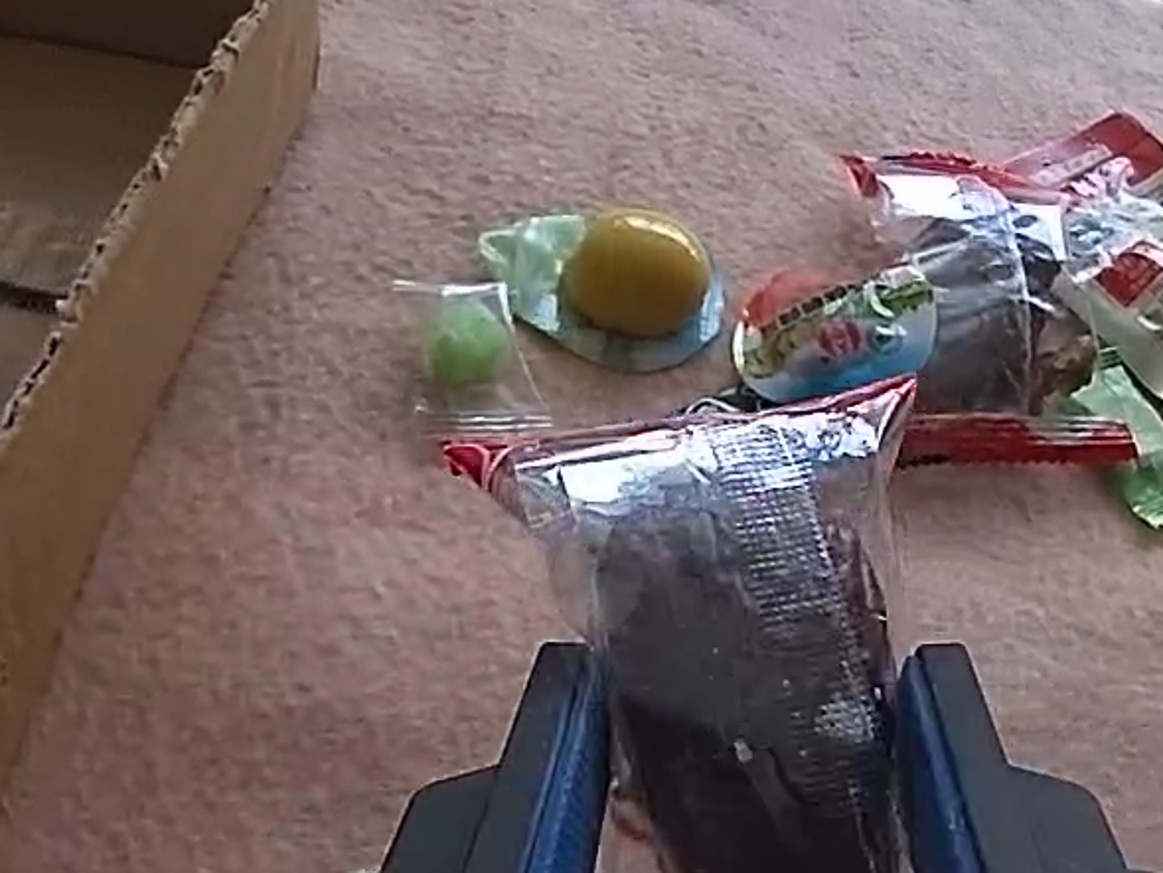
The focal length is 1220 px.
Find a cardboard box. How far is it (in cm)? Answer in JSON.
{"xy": [12, 46], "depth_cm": 25.1}
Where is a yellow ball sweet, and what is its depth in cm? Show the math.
Location: (638, 277)
Edge pixels: (579, 245), (699, 305)
Apparent size = sqrt((699 - 579)^2 + (305 - 245)^2) = 134 px
True size ≈ 2.7 cm
Distance from the camera = focal length * true size / apparent size = 1220 * 2.7 / 134 = 24.6 cm
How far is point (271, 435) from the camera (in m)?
0.209
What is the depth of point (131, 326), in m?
0.169
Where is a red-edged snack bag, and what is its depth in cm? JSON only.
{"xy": [715, 554], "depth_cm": 11.5}
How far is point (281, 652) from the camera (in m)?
0.181
